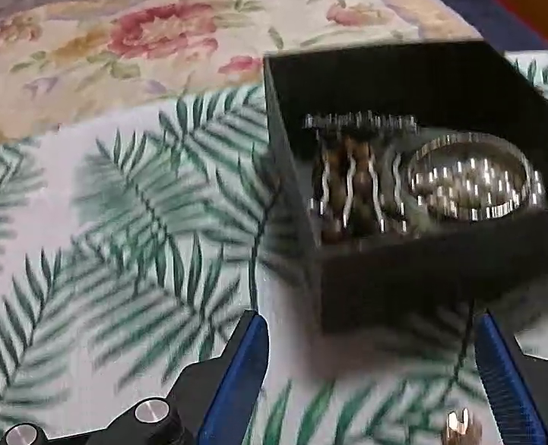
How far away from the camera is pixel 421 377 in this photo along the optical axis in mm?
169

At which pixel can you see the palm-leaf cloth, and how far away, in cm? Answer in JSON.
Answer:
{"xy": [71, 263], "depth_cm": 22.2}

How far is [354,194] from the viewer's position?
202 mm

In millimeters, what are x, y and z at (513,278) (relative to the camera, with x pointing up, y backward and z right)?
(-25, -181, 102)

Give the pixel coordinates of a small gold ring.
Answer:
[460, 440]

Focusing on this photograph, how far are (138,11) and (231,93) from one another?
1.012 meters

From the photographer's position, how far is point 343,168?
227mm

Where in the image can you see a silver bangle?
[470,172]

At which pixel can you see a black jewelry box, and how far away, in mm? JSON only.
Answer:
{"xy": [451, 241], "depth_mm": 148}

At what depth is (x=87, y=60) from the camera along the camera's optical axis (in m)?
0.962

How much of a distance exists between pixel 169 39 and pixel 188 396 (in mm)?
1034

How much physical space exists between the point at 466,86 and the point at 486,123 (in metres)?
0.024

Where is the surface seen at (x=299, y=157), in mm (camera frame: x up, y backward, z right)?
(35, -253, 13)

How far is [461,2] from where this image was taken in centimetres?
107.0

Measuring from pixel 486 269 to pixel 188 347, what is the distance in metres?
0.125

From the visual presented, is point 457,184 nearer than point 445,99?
Yes

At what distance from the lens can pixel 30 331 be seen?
0.198 metres

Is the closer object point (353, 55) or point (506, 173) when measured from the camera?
point (506, 173)

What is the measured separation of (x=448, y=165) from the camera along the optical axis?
216mm

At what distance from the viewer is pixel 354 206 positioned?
200 millimetres

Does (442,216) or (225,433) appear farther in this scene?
(442,216)
